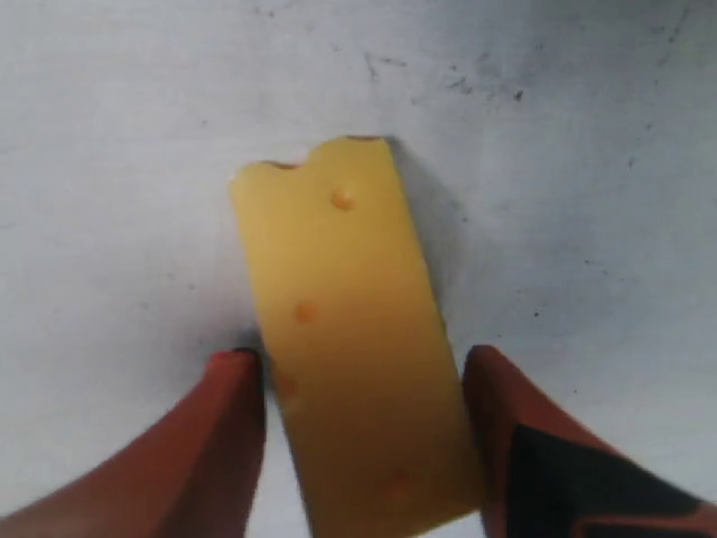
Taking depth into account, what's the distance between point (357, 152) and the cheese at (336, 258) in m? 0.019 metres
Range to point (459, 28) in m? 0.100 metres
Who's closer to the camera, point (64, 170) or point (165, 332)? point (64, 170)
